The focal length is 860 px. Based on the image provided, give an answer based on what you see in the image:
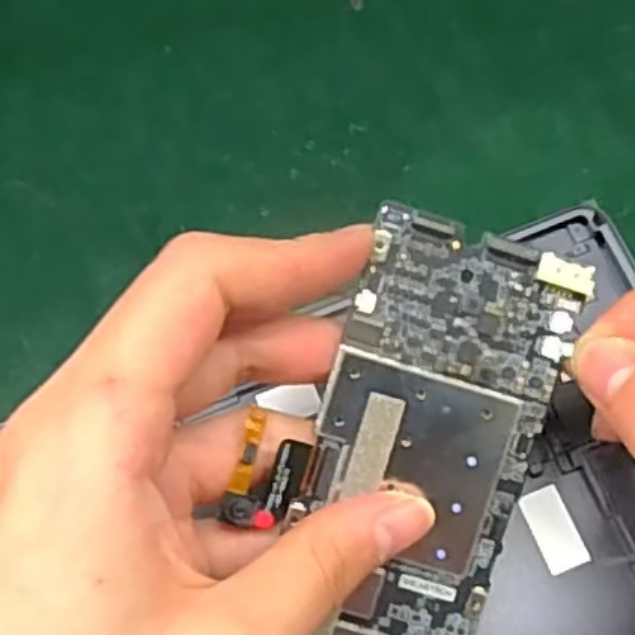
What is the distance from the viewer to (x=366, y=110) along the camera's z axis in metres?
0.292

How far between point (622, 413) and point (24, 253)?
7.55 inches

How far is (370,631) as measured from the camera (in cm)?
17.5

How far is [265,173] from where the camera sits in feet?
0.937

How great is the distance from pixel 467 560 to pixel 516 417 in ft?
0.103

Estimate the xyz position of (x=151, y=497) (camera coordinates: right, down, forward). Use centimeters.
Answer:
(-2.6, 2.8, 13.5)

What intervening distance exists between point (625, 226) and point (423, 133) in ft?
0.233

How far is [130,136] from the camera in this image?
0.291 m

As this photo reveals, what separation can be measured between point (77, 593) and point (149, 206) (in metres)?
0.174

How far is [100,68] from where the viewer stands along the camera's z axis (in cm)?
30.1

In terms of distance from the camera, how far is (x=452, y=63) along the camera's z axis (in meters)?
0.299

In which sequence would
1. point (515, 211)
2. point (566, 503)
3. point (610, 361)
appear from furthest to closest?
point (515, 211)
point (566, 503)
point (610, 361)

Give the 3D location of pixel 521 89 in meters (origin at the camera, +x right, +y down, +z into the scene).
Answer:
(0.068, -0.076, 0.295)

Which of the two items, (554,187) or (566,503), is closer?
(566,503)

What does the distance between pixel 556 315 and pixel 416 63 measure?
0.496ft

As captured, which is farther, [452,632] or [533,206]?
[533,206]

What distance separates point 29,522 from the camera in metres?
0.126

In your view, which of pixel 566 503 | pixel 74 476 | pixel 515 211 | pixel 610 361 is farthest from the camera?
pixel 515 211

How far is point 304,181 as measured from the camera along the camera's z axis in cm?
28.3

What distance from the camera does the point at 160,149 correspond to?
0.948 feet

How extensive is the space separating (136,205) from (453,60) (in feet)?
0.385

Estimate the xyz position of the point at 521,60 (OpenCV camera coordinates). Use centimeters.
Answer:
(6.9, -8.6, 29.8)

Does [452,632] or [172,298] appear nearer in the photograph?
[172,298]
